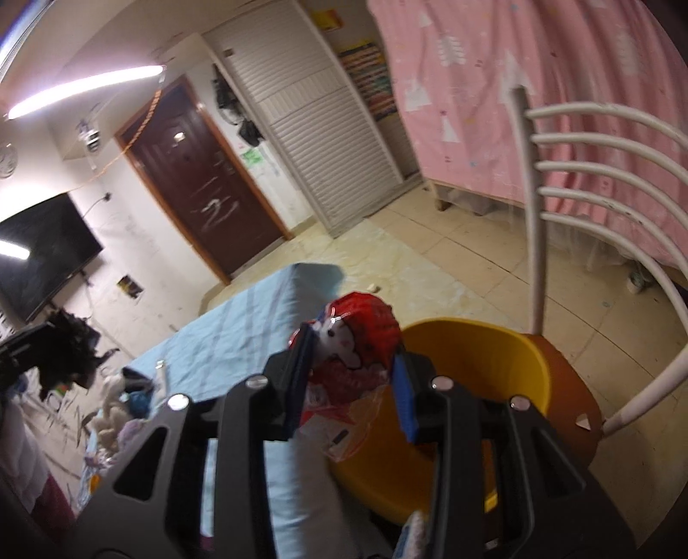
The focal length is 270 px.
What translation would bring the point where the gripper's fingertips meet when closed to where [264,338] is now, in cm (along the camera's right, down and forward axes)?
(-8.6, 3.1, 12.1)

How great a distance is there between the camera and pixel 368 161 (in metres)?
1.96

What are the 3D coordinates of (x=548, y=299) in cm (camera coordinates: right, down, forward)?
(80.4, 11.2, 83.9)

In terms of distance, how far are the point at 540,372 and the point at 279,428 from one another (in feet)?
0.81

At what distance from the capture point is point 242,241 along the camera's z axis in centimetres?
254.1

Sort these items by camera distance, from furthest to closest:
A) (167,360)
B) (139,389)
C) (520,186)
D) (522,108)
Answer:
(520,186)
(167,360)
(139,389)
(522,108)

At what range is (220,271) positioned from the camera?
2530 millimetres

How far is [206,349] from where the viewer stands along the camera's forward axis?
28.8cm

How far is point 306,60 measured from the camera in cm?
146.4

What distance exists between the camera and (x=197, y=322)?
36.8cm

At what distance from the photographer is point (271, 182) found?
2359 millimetres

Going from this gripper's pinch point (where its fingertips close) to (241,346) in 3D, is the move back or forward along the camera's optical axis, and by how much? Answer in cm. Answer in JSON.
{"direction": "forward", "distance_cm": 12.7}

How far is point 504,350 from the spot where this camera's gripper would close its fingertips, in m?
0.23

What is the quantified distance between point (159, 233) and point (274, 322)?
2.64m

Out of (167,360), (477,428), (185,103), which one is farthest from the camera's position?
(185,103)

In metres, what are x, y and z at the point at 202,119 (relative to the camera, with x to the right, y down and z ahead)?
(-1.364, -1.414, 1.896)

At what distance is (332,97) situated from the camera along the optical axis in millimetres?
1656

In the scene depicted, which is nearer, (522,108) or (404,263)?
(522,108)

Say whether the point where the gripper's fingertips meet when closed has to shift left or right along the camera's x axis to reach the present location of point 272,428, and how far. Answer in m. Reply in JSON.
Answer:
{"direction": "left", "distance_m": 0.023}

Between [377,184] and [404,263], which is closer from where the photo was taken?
[404,263]

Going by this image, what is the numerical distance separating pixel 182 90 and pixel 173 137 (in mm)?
480

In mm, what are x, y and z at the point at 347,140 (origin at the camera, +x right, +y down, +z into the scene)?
(-10, -991, 1837)

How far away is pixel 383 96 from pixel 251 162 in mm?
1322

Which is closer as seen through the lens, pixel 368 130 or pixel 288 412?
pixel 288 412

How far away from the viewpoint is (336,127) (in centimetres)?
176.9

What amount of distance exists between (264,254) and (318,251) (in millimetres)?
827

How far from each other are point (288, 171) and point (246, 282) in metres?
1.15
